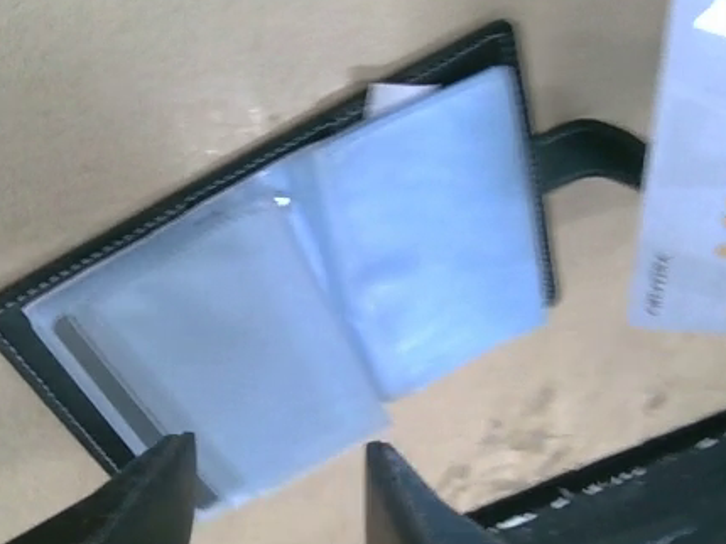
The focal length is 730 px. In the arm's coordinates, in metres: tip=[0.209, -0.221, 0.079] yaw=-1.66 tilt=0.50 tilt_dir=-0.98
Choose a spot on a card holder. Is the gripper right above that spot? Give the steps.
Card holder: pixel (223, 326)
Spot straight below the gripper: (199, 319)
Error right in the image ~ 0.006 m
Error up in the image ~ -0.004 m
Image right, in the arm's axes = (cos(yaw), sin(yaw)) = (cos(-1.66), sin(-1.66)) = (-0.089, -0.996)
Image up, in the arm's axes = (-sin(yaw), cos(yaw)) = (0.996, -0.089)
Move = error right * image right + error up * image up = 0.006 * (-0.089, -0.996) + (-0.004) * (0.996, -0.089) = (-0.005, -0.006) m
Goal = tip + move = (0.209, -0.221) + (-0.005, -0.006) = (0.204, -0.227) m
Distance to move = sqrt((-0.005)**2 + (-0.006)**2) = 0.008 m
Lined up (within 0.02 m)? 0.008 < 0.02, so yes
